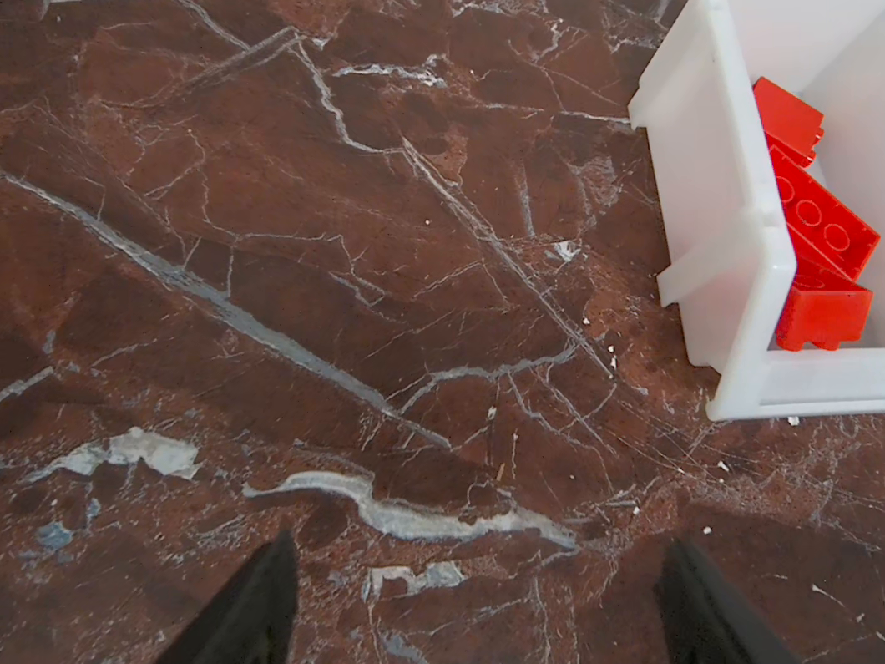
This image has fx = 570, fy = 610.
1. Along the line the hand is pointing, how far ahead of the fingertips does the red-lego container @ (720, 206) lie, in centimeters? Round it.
The red-lego container @ (720, 206) lies ahead of the gripper tips, along the gripper axis, by 14 centimeters.
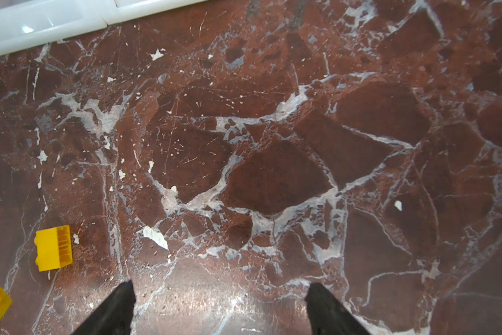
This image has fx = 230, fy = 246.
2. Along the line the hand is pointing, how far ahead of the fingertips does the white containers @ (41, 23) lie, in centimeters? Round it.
The white containers @ (41, 23) lies ahead of the gripper tips, along the gripper axis, by 16 centimeters.
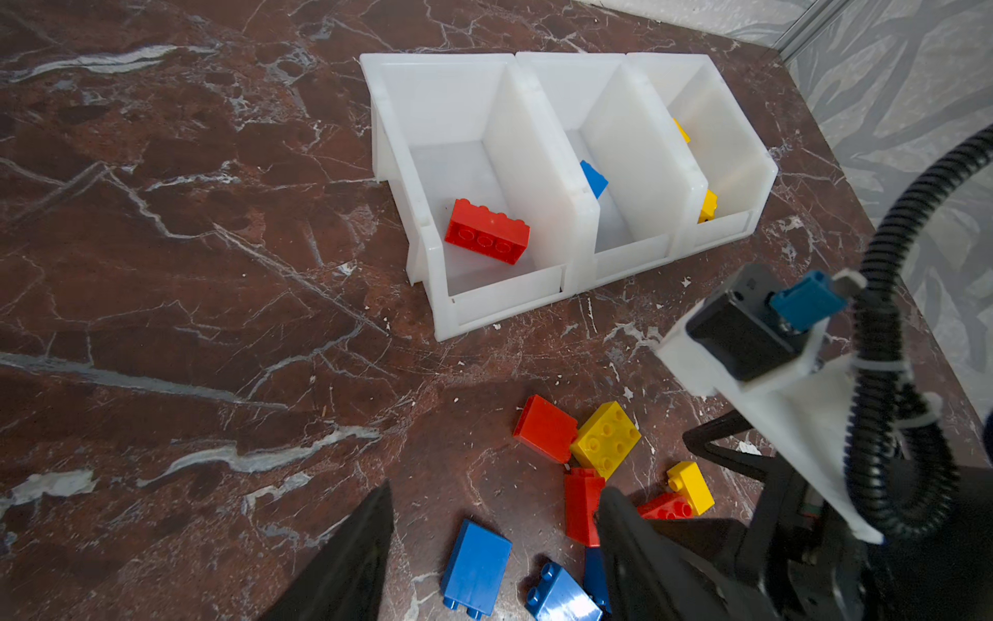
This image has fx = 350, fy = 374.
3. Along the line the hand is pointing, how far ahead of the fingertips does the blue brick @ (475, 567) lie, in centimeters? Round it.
The blue brick @ (475, 567) lies ahead of the gripper tips, along the gripper axis, by 6 centimeters.
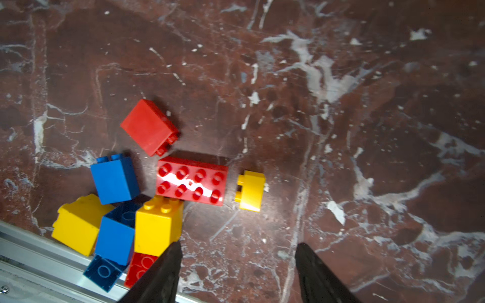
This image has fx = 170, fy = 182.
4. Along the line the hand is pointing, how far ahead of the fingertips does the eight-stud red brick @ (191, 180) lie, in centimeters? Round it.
The eight-stud red brick @ (191, 180) lies ahead of the gripper tips, along the gripper axis, by 7 centimeters.
